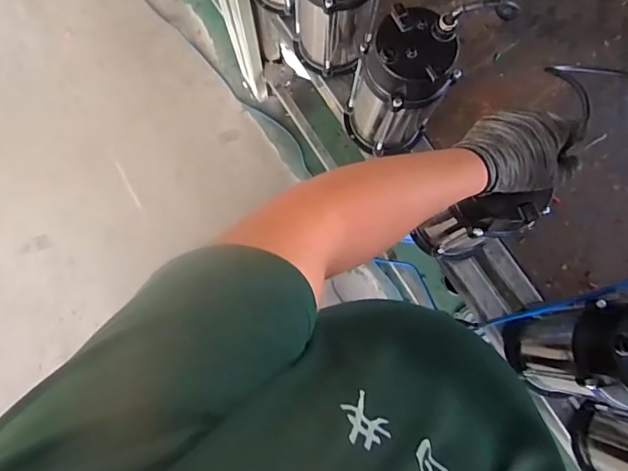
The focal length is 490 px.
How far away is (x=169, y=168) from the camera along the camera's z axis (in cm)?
164.9

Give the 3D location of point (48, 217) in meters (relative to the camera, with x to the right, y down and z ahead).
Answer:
(-0.875, -0.063, 1.595)

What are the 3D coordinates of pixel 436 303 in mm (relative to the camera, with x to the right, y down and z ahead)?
(343, 184, 1382)

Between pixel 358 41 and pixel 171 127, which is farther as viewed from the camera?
pixel 171 127

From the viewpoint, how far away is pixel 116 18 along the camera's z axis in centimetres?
171.9

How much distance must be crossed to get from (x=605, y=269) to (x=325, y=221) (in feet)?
2.114

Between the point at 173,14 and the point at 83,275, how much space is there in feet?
3.282

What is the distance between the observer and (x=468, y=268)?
0.813 m

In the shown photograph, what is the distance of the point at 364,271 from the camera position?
1597 mm

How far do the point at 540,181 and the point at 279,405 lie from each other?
0.428 metres

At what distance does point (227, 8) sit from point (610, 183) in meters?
0.980

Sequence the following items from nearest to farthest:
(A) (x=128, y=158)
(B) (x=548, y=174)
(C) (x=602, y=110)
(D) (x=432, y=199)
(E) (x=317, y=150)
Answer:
(D) (x=432, y=199) < (B) (x=548, y=174) < (C) (x=602, y=110) < (E) (x=317, y=150) < (A) (x=128, y=158)

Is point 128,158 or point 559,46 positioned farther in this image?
point 128,158

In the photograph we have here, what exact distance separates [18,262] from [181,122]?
0.690 meters

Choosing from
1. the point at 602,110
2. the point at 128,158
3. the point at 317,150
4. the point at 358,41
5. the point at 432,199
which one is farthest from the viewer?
the point at 128,158

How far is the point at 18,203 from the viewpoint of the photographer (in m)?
1.586

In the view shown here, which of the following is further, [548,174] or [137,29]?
[137,29]

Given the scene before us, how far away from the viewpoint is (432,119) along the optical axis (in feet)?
2.814

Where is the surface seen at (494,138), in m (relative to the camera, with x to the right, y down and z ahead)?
(0.204, -0.110, 0.542)

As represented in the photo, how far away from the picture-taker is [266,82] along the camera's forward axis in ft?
4.939

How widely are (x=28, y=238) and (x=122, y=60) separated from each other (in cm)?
69.5

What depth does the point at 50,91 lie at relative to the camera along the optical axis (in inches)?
64.97

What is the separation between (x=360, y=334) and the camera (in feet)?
1.236
